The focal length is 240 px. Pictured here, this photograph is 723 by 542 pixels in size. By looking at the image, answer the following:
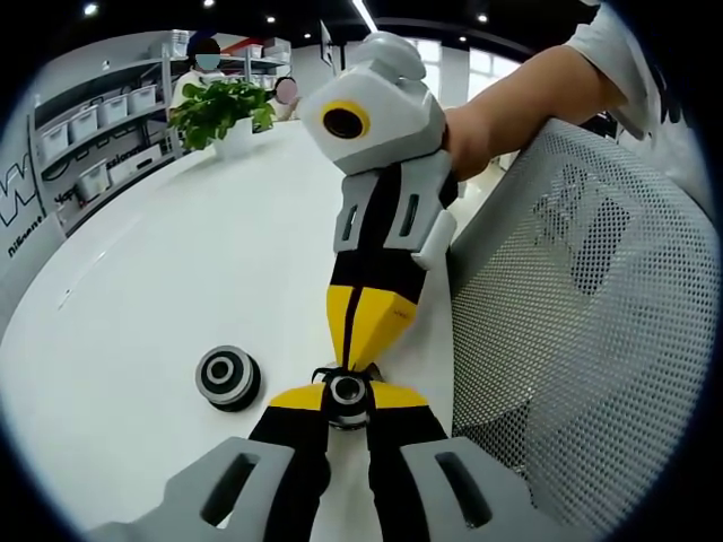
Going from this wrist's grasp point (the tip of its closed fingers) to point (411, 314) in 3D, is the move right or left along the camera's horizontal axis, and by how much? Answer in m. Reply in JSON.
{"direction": "right", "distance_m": 0.024}

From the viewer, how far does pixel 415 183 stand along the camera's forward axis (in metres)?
0.12

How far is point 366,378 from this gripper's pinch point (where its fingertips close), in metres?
0.008

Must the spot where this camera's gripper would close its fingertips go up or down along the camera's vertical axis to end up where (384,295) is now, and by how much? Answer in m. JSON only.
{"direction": "up", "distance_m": 0.050}

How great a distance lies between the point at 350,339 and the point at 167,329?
0.17 metres

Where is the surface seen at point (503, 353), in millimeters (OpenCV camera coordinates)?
(106, 57, 145)

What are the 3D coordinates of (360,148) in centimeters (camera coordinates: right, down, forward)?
(0.2, -7.5, 12.7)

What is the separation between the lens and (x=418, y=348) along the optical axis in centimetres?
16.2

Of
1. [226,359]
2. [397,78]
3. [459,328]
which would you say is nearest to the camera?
[397,78]

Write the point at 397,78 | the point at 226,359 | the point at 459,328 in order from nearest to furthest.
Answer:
the point at 397,78 < the point at 226,359 < the point at 459,328

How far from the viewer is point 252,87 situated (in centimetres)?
51.8

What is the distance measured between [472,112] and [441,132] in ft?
0.27

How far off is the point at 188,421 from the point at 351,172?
0.684ft

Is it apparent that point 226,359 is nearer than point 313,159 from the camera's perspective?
Yes

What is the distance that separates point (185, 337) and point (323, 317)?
123mm

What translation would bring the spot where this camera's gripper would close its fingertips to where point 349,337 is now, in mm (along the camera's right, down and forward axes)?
(-8, -26, 10)

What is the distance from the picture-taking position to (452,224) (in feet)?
0.38

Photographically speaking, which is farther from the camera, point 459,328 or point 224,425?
point 459,328

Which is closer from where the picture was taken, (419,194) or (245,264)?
(419,194)

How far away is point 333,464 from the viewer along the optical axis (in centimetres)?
10.2

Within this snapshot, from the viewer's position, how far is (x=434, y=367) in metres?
0.15

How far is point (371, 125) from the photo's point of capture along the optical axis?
4.29 inches

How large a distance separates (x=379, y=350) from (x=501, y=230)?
0.17m

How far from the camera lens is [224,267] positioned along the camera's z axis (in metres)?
0.23

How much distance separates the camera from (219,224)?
0.978ft

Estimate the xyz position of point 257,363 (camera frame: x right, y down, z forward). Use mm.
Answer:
(-70, 61, 149)

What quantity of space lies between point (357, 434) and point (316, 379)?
41 mm
